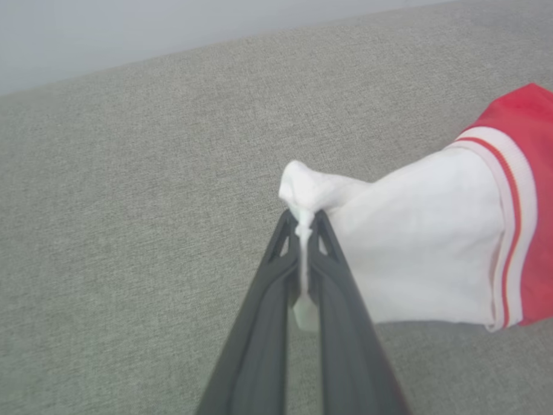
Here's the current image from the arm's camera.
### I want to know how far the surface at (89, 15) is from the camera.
433 millimeters

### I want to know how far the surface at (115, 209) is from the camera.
215 millimeters

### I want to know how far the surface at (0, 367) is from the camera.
176 millimeters

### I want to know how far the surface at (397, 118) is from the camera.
222 millimeters

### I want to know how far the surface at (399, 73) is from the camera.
250 millimeters

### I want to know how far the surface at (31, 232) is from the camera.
217 millimeters

